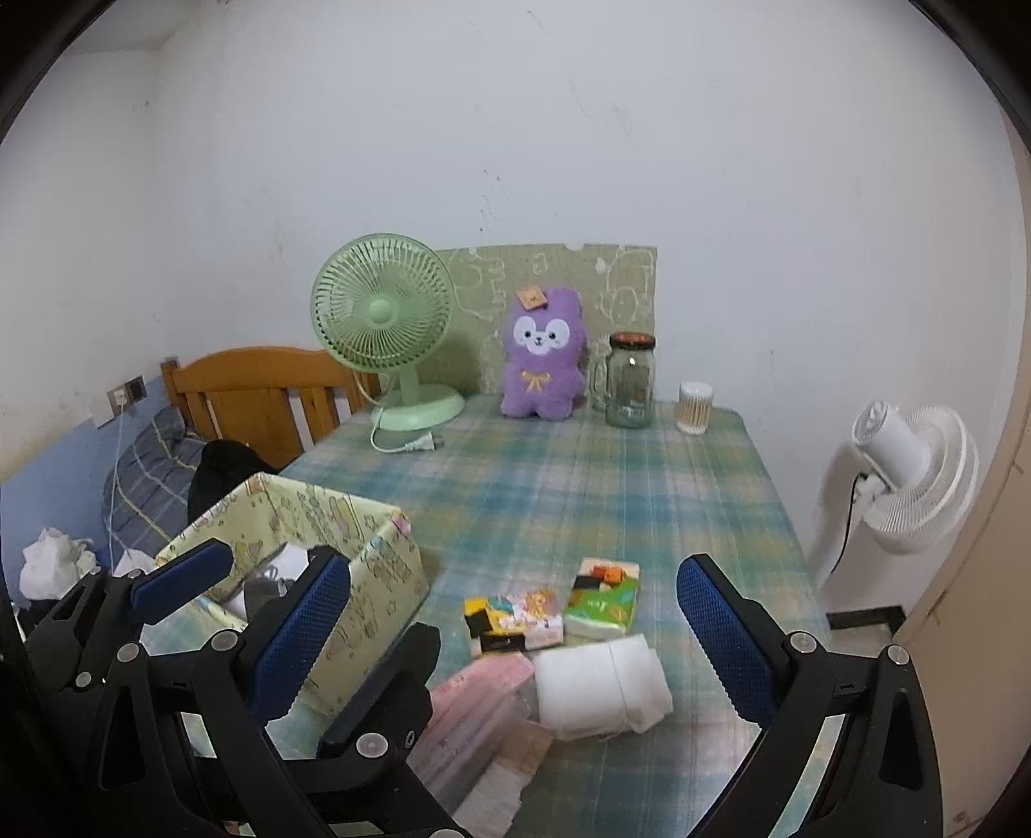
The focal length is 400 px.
The purple plush is roughly 5.2 inches across.
Seen from the camera, the yellow patterned box lies at a depth of 10.5 inches.
Of the two, the white rolled cloth and the purple plush, the farther is the purple plush.
The pink packet is at a depth of 8.7 inches.
